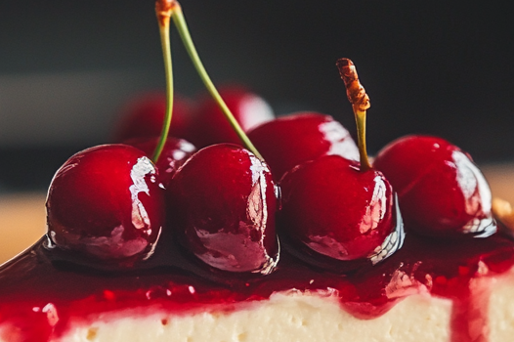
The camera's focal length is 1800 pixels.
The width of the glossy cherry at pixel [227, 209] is 0.7 inches.
